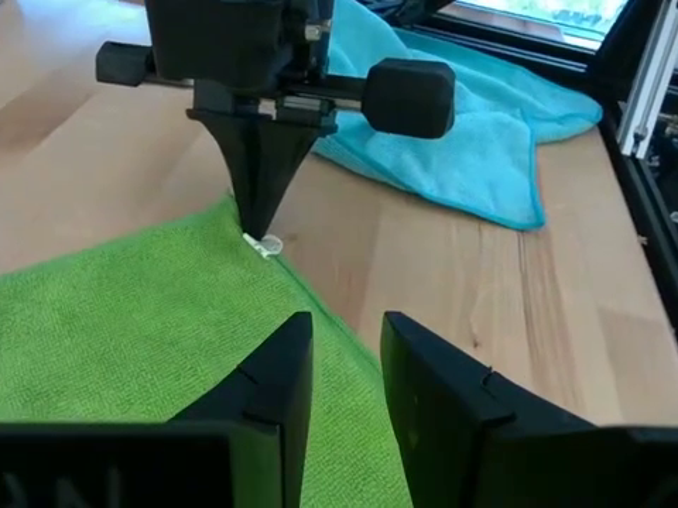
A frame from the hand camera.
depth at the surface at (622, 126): 0.436 m
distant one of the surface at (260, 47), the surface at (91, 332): the surface at (91, 332)
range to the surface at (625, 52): 0.454 m
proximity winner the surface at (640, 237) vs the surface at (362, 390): the surface at (362, 390)
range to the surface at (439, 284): 0.282 m
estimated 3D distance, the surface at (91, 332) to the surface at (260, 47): 0.154 m
